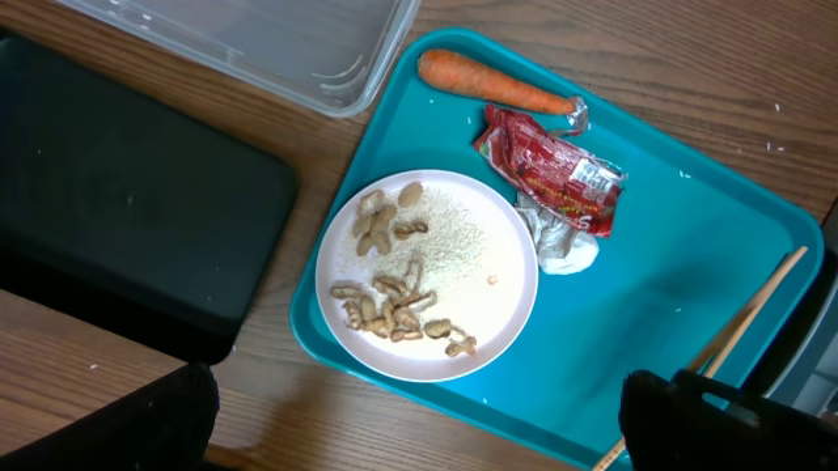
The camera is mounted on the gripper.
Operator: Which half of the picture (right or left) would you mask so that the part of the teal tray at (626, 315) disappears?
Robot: right
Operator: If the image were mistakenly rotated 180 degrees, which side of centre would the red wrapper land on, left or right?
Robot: left
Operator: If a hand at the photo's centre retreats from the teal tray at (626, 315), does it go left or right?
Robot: left
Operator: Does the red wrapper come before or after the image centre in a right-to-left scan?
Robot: before
